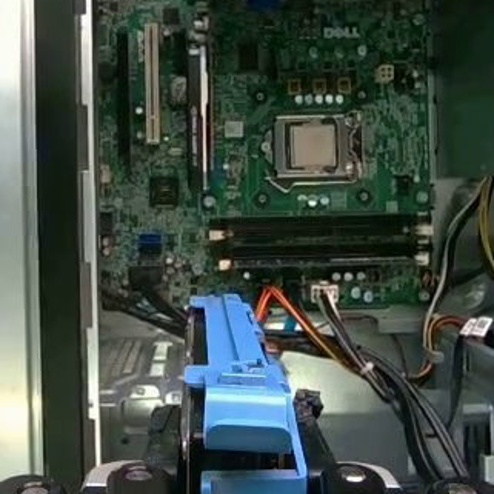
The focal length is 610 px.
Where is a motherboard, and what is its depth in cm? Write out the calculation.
Position in the image: (263, 133)
Endpoints: (260, 285), (265, 8)
Span in pixels = sqrt((265 - 260)**2 + (285 - 8)**2) = 277 px
Real span ~ 20.3 cm
Distance from the camera = focal length * real span / span in pixels = 610 * 20.3 / 277 = 44.7 cm
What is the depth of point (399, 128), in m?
0.449
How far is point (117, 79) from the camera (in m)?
0.443
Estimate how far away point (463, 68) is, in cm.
40.9
